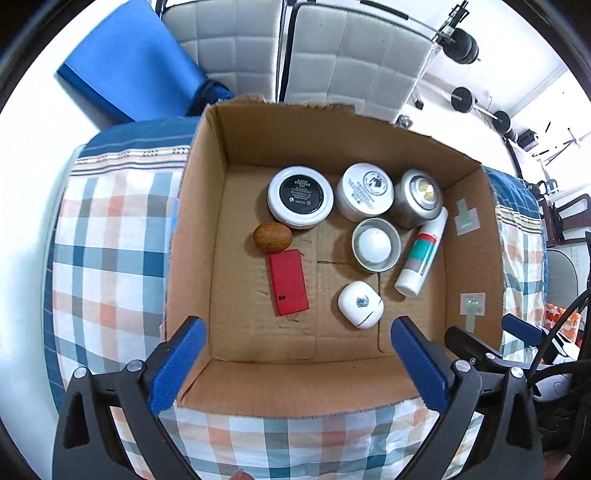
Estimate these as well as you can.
In this image, the depth of point x=364, y=395 is roughly 154 mm.
Looking at point x=377, y=257 and point x=180, y=240, what sits nearer the lens is point x=180, y=240.
The distance from the camera to point x=367, y=314 is 238 mm.
Looking through the camera, point x=380, y=317 is about 245 mm away.
Point x=379, y=301 sits 243 mm from the camera.
Point x=384, y=99 has a depth from the camera of 552 mm.
